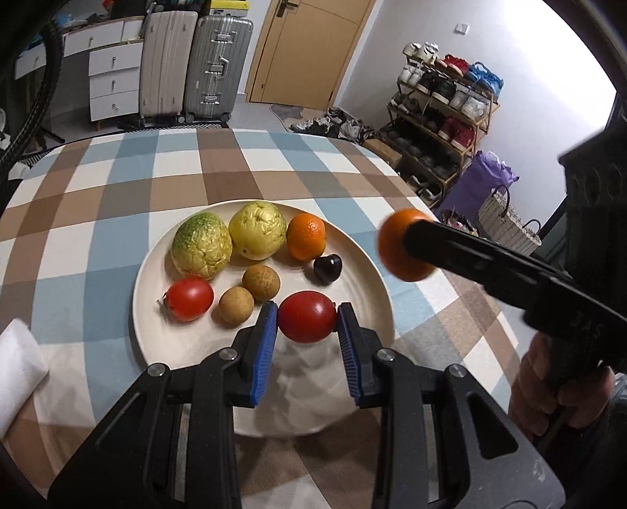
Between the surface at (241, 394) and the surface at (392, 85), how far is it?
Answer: 2193 mm
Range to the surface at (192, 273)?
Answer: 151 mm
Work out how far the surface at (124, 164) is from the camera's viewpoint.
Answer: 237 mm
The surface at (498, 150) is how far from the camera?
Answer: 1064 mm
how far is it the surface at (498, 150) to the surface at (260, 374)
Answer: 1698 mm
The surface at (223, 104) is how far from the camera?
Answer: 1282 mm
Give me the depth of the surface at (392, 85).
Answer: 1593 mm
